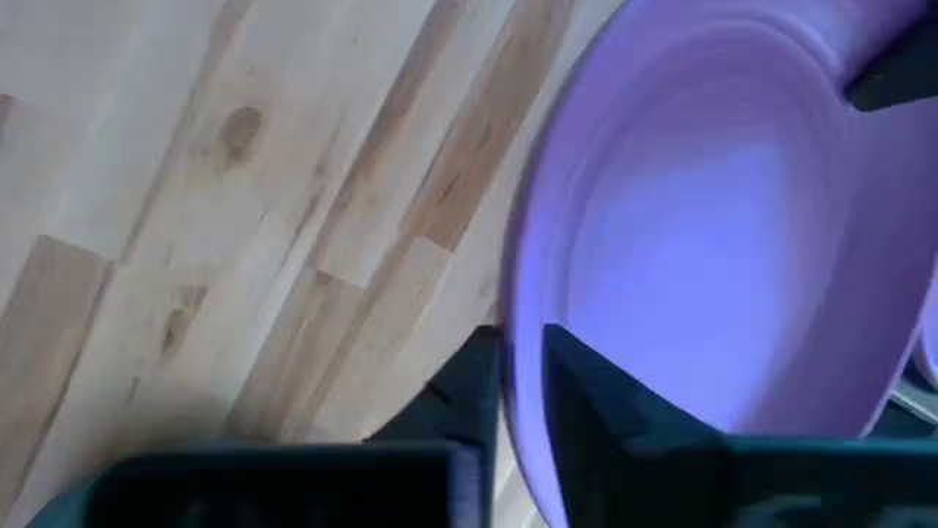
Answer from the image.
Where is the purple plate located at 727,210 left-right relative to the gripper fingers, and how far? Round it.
7 centimetres right, more or less.

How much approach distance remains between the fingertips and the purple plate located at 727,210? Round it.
Approx. 6 centimetres.

